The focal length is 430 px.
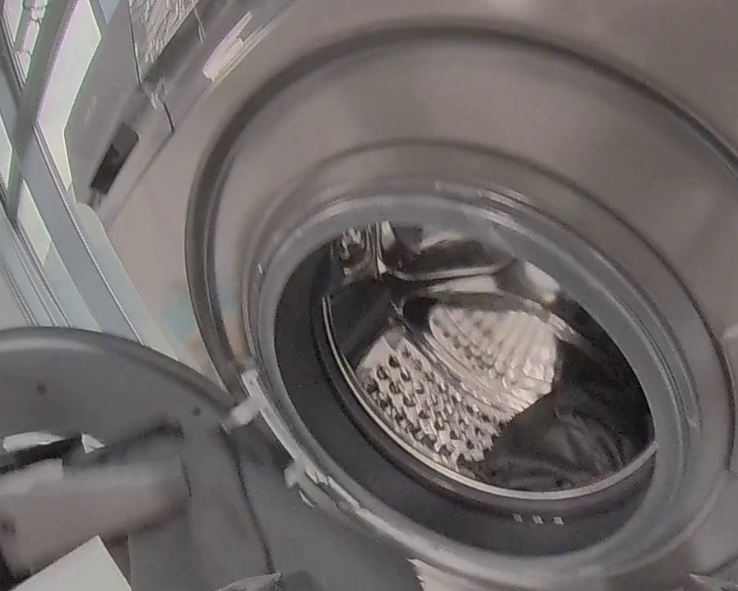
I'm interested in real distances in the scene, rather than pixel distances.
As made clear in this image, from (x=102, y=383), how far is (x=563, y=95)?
36.4cm

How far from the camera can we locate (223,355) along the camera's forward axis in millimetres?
393

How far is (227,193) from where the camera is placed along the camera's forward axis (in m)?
0.283

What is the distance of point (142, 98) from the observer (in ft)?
0.894

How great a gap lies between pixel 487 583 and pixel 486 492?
8.8 cm

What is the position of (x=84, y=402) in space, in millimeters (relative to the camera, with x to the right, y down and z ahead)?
(-231, 76, 315)

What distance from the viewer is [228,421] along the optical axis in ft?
1.207

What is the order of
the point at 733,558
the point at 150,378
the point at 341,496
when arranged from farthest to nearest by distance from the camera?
1. the point at 341,496
2. the point at 150,378
3. the point at 733,558

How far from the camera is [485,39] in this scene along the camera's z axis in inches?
5.86

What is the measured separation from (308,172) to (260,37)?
0.242ft

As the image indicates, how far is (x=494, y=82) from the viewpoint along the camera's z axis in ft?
0.514

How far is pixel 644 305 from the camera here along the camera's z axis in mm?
155

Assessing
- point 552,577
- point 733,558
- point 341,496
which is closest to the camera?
point 733,558

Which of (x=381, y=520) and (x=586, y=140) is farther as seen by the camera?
(x=381, y=520)

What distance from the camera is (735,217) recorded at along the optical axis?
119 millimetres

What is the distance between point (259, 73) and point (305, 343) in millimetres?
218

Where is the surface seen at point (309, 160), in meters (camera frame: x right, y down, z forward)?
(-0.033, -0.073, 0.234)

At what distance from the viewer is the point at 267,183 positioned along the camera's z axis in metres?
0.260

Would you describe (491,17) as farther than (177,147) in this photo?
No

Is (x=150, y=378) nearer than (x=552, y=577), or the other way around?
(x=552, y=577)

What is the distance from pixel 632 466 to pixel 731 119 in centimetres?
27.1

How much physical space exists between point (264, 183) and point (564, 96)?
17.8cm

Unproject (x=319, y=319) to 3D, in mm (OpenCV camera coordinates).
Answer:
(-44, 21, 385)
